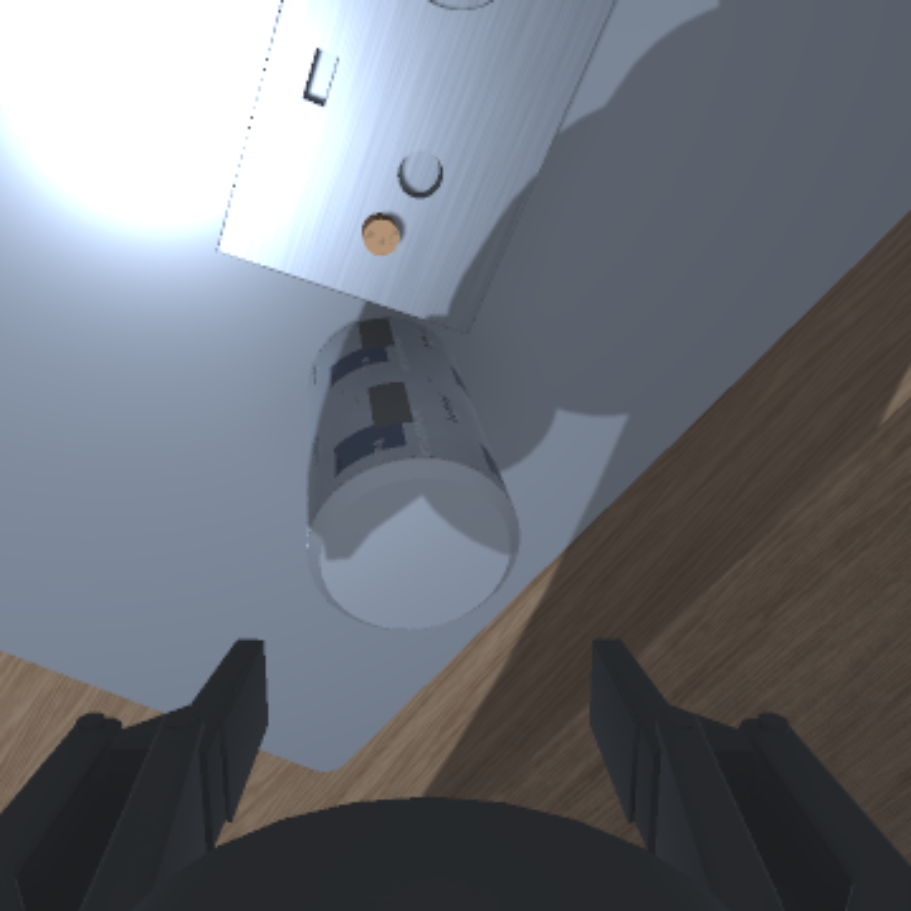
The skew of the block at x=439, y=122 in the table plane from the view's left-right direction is 67 deg.
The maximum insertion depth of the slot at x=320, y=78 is 0.009m.
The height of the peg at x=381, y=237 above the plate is 0.008m.
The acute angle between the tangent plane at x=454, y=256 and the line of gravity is 90 deg.
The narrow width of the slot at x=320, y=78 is 0.007m.
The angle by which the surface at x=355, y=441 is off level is 90 deg.
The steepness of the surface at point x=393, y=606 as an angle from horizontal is 0 deg.
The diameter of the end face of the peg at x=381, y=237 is 0.011m.
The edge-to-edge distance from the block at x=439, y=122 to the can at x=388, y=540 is 0.019m.
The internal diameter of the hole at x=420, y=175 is 0.014m.
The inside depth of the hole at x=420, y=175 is 0.008m.
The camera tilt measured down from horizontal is 57 deg.
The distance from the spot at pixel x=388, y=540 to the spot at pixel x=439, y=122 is 0.126m.
